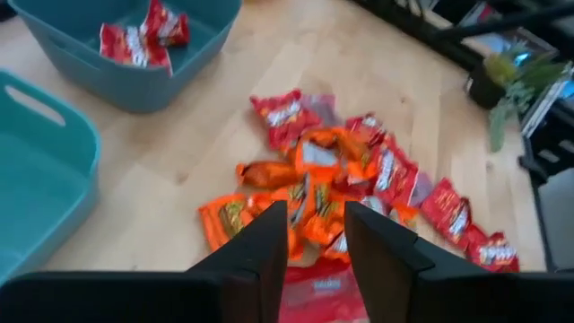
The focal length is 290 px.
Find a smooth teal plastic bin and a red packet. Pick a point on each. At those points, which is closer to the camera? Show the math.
Smooth teal plastic bin: at (63, 21), depth ≈ 28.9 cm
Red packet: at (491, 252), depth ≈ 35.2 cm
Comparison: 28.9 < 35.2
Answer: smooth teal plastic bin
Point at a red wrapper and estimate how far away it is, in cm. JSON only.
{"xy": [164, 28], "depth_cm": 34.3}
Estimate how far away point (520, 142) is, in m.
0.547
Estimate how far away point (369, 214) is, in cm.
9.2
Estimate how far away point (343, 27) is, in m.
0.536
